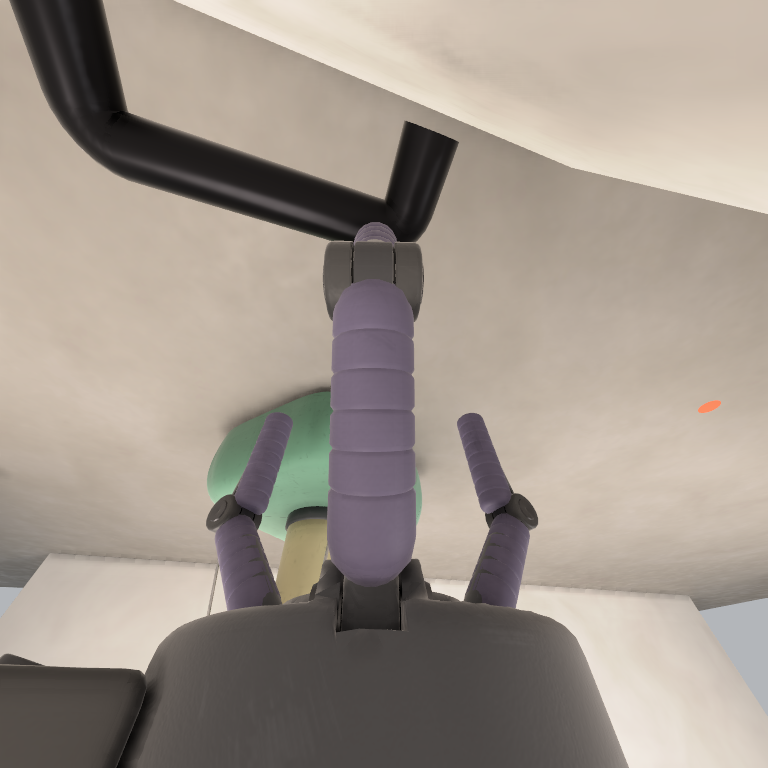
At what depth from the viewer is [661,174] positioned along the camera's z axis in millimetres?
159

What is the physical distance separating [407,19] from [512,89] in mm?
52

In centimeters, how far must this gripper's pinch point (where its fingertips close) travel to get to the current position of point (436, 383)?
58.3

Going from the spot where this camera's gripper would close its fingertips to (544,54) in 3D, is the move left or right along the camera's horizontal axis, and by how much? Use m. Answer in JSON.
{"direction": "right", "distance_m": 0.044}

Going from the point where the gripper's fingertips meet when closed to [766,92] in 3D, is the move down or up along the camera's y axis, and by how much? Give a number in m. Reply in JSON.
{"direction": "up", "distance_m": 0.049}

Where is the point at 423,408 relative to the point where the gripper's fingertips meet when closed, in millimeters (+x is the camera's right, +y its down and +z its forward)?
(109, 69, 628)

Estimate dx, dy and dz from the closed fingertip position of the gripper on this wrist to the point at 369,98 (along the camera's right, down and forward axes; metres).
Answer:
(-0.015, -0.361, 0.231)

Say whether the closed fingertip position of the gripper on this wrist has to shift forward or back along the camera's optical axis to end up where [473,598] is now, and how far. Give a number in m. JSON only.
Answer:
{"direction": "back", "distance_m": 0.051}

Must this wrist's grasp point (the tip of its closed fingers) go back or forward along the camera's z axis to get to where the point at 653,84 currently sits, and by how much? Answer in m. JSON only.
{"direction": "back", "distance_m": 0.069}

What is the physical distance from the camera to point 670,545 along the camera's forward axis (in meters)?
1.518

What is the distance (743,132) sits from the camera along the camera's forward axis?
7.0cm

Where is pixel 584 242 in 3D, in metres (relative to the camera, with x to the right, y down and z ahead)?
(0.341, -0.240, 0.484)

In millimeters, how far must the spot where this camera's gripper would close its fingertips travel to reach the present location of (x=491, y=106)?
163

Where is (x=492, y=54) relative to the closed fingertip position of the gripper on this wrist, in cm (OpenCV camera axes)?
(3.6, -9.3, -4.9)

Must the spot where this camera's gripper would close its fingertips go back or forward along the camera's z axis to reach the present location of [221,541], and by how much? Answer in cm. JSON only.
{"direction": "back", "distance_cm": 3.3}

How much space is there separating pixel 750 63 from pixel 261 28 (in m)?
0.287

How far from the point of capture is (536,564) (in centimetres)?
171.5

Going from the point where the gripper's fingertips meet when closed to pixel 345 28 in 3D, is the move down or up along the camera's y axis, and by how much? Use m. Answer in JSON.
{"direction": "up", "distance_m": 0.142}

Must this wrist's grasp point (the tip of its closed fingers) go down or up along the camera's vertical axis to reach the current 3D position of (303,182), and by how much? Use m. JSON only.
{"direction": "up", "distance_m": 0.083}

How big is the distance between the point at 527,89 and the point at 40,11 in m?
0.158
